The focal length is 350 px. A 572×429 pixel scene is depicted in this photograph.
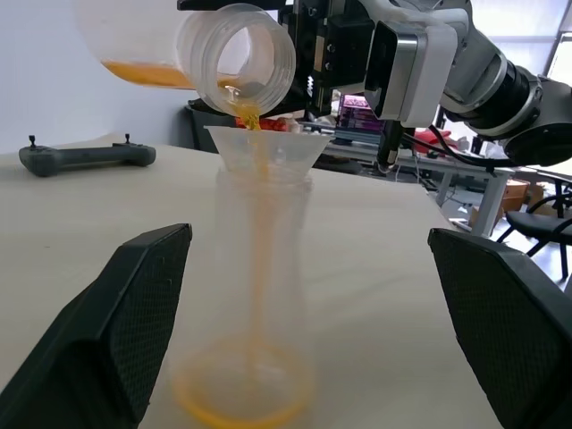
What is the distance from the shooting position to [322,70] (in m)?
0.188

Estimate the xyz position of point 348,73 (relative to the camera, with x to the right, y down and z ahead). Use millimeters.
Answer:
(35, -76, 189)

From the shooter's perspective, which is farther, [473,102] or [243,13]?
[473,102]

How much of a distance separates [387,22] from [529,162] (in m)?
0.226

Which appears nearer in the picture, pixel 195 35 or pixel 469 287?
pixel 469 287

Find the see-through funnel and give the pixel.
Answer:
[266, 146]

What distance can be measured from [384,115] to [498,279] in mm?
144

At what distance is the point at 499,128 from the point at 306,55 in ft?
0.696

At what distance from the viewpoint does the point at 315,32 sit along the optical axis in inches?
7.52

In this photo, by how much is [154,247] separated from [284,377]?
17.9 cm

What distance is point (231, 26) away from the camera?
158 mm

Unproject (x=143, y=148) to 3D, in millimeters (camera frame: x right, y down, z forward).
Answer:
(-272, -130, 682)

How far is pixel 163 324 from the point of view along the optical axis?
0.078m

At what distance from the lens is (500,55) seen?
27.2 cm

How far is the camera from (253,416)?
0.630ft

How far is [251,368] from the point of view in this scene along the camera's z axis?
226 millimetres

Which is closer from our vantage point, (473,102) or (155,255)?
(155,255)

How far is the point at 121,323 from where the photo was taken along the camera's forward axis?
0.197 ft
